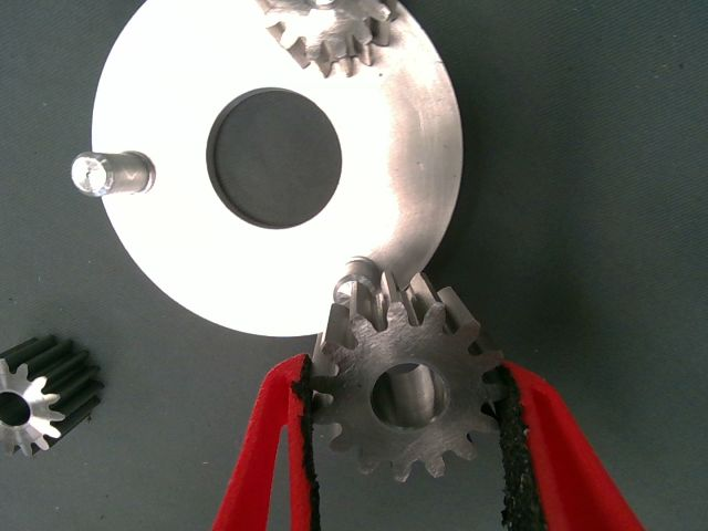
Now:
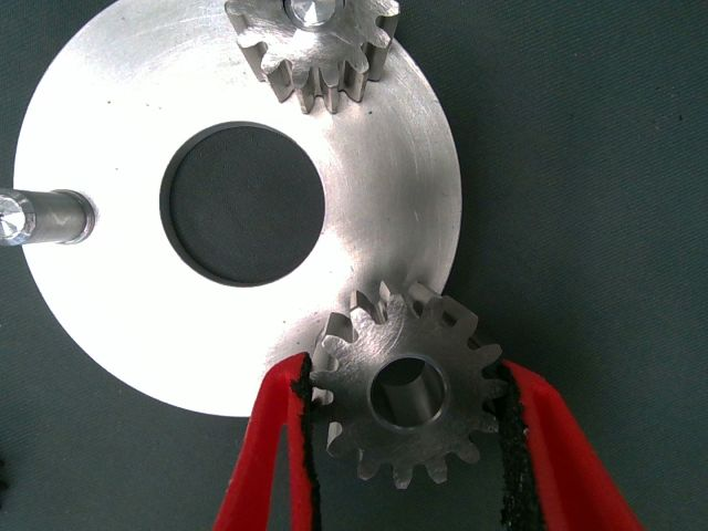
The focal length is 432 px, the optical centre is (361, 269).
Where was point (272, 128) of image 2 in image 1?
[296, 93]
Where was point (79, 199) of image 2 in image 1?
[143, 158]
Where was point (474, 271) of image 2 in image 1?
[475, 215]
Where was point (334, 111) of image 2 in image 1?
[349, 74]
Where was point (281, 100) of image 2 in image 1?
[303, 66]
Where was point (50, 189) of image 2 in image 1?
[121, 151]
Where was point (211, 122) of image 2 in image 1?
[245, 89]
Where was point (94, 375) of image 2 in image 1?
[161, 302]
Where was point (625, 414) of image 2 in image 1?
[613, 344]
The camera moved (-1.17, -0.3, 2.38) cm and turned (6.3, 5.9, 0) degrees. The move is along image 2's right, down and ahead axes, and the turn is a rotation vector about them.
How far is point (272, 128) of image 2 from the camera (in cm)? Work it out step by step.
Match in image 1: (296, 93)
Lens distortion: small
With the camera's turn undone = (296, 93) rotated by (-6.3, -5.9, 0) degrees = (253, 143)
Shift in x = 253 - 272 = -19 px
Pixels from centre = 253 - 361 = -108 px
Depth = (focal length * move right - pixels from centre * move ahead) / shift = (432 * (-1.17) - (-108) * 2.38) / (-19) = (-505.44 - (-257.04)) / (-19) = -248.4 / (-19) = 13.1 cm
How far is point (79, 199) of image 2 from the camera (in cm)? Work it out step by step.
Match in image 1: (143, 158)
Lens distortion: small
With the camera's turn undone = (143, 158) rotated by (-6.3, -5.9, 0) degrees = (90, 202)
Shift in x = 90 - 79 = 11 px
Pixels from centre = 90 - 361 = -271 px
Depth = (focal length * move right - pixels from centre * move ahead) / shift = (432 * (-1.17) - (-271) * 2.38) / 11 = (-505.44 - (-644.98)) / 11 = 139.54 / 11 = 12.7 cm
